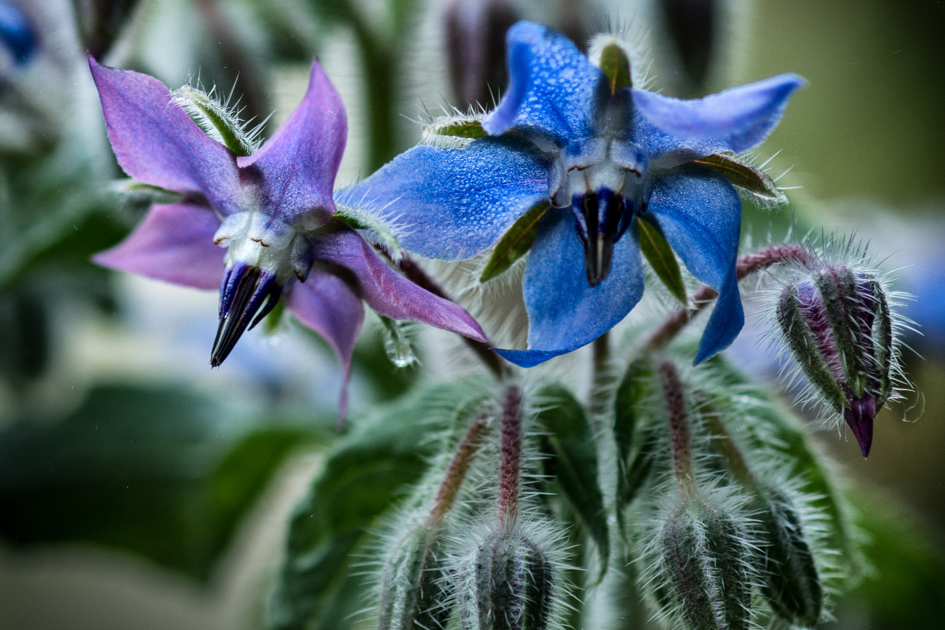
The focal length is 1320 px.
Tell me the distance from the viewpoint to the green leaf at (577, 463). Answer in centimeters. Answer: 8.7 cm
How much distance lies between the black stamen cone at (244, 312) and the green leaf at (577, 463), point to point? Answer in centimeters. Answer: 2.5 cm
